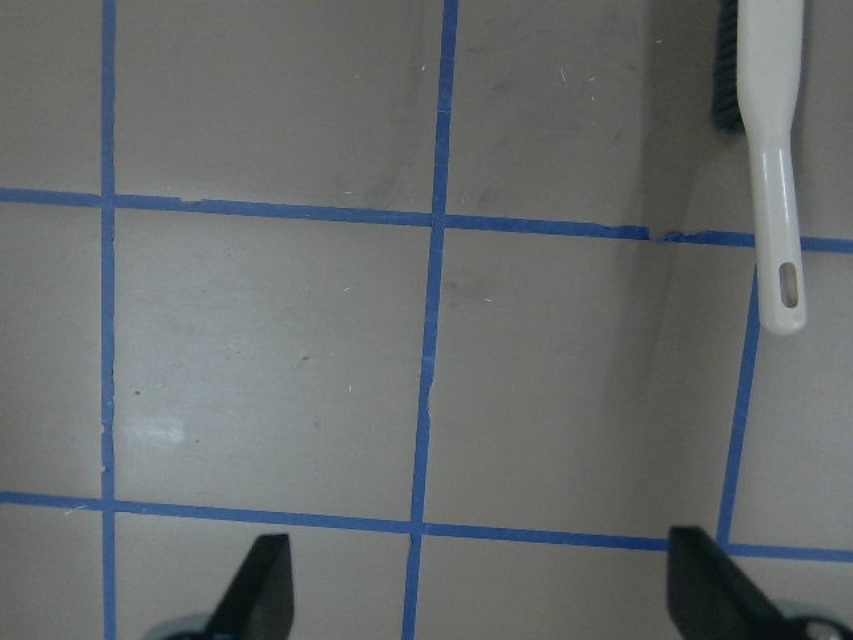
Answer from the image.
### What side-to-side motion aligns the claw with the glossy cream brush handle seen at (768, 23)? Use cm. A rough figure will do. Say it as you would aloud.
right by nineteen centimetres

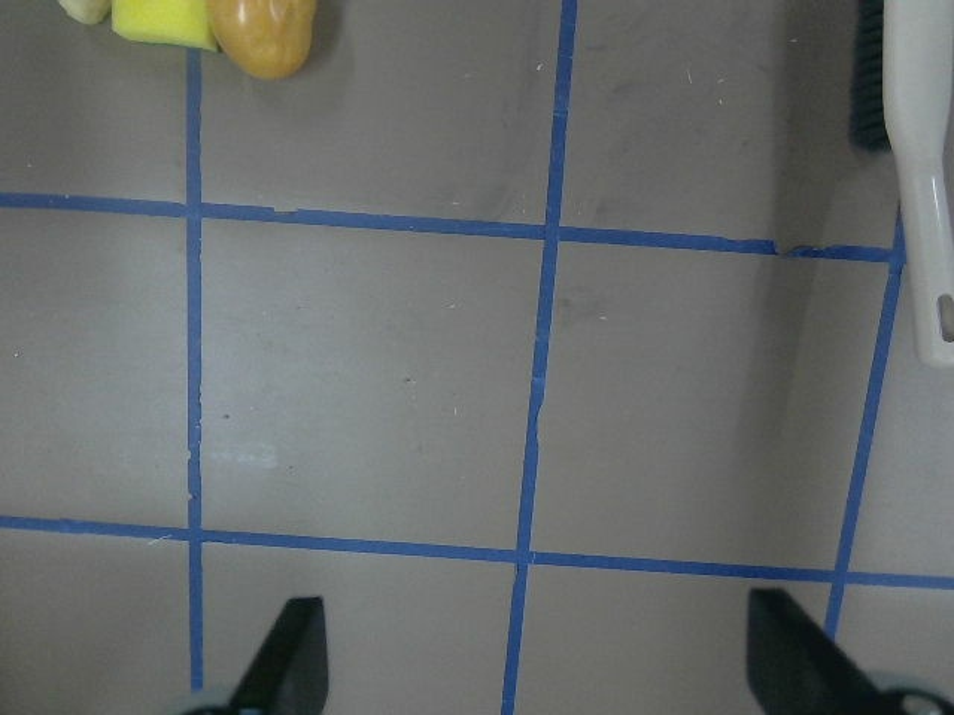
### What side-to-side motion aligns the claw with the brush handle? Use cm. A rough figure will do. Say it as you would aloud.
right by twenty-three centimetres

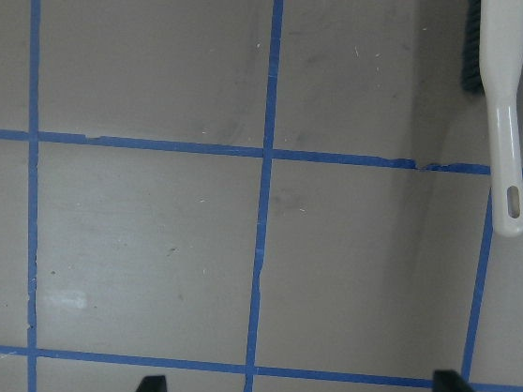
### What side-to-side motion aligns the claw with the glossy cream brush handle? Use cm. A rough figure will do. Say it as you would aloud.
right by nineteen centimetres

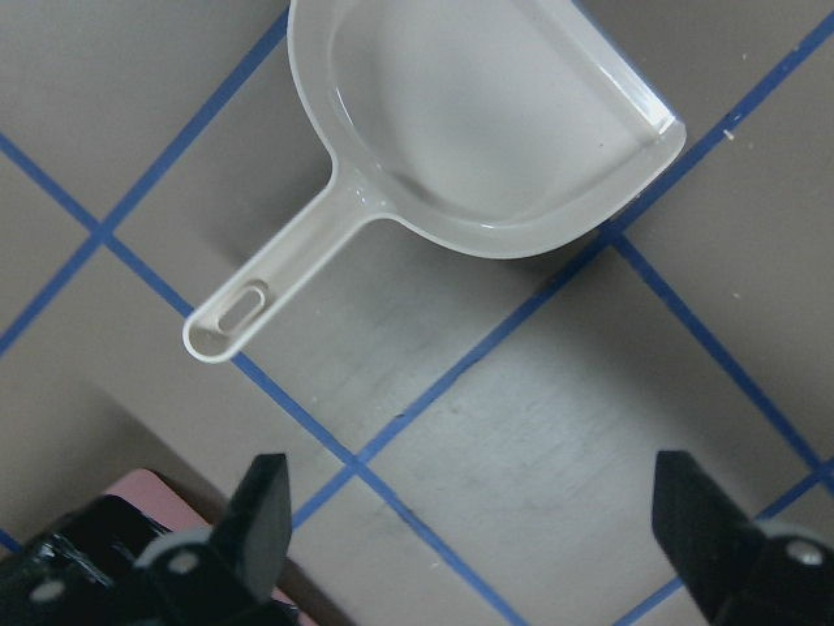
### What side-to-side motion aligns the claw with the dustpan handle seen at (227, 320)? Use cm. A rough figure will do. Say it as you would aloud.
left by thirteen centimetres

